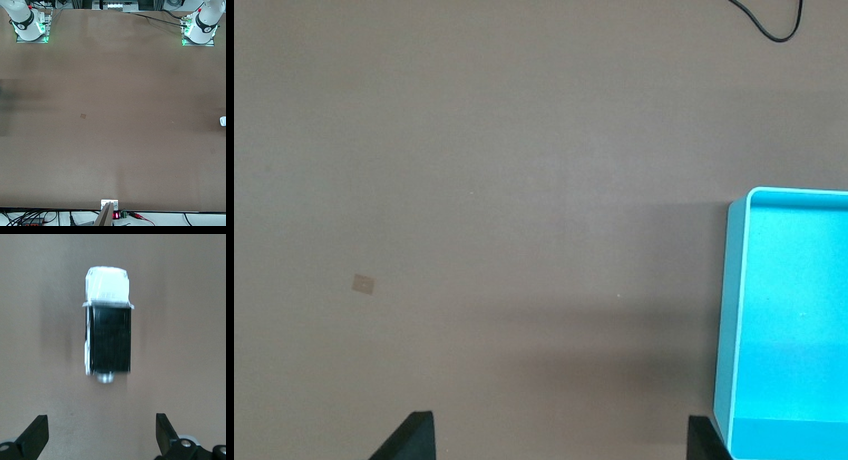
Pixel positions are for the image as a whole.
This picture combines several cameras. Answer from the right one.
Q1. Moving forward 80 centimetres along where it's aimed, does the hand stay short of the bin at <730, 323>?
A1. No

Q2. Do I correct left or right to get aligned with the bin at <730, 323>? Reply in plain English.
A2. To grasp the bin at <730, 323>, the jaws have to slide right.

